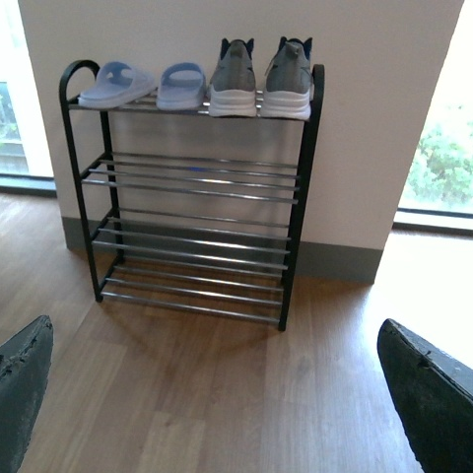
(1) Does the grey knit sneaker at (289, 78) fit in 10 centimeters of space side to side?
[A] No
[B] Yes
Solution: B
